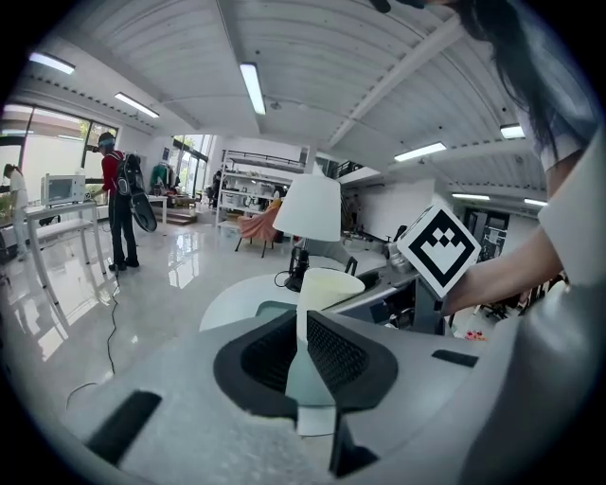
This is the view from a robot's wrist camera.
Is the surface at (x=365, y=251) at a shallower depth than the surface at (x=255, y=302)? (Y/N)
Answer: N.
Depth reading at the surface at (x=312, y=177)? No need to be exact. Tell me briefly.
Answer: About 14 in.
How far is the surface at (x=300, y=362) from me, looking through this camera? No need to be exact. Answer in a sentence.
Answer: It's 9 in away.
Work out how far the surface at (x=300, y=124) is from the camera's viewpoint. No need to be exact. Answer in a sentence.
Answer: That's 108 in.
